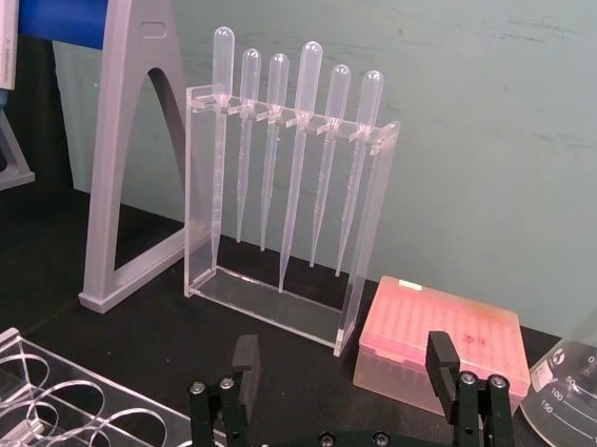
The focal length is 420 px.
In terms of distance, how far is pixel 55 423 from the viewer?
0.863 feet

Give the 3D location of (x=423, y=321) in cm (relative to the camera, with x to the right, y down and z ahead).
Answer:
(9.5, 7.4, 31.3)

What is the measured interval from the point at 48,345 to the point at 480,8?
0.624 metres

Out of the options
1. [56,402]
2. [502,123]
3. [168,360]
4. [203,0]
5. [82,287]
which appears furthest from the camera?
[203,0]

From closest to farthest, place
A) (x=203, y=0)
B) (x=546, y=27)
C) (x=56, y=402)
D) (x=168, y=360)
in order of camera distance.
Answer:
1. (x=56, y=402)
2. (x=168, y=360)
3. (x=546, y=27)
4. (x=203, y=0)

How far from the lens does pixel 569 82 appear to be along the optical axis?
53.7cm

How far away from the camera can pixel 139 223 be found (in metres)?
0.502

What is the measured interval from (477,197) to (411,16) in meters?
0.290

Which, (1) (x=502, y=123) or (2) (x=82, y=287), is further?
(1) (x=502, y=123)

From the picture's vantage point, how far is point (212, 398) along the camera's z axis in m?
0.139

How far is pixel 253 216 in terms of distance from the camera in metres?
0.804

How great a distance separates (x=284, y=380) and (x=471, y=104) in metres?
0.481

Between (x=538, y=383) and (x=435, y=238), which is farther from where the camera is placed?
(x=435, y=238)

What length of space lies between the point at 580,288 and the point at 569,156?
0.719ft

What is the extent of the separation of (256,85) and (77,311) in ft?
0.803

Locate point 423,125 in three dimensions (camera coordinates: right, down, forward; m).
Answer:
(0.194, -0.151, 0.631)

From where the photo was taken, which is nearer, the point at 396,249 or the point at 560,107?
the point at 560,107

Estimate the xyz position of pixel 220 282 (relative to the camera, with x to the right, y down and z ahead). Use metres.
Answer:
(-0.075, 0.057, 0.404)

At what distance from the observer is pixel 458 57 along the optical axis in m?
0.575

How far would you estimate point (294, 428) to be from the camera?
0.282 metres

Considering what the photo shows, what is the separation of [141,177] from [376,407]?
0.740 metres

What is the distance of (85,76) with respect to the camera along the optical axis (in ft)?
2.690

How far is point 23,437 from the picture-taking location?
25.2 centimetres
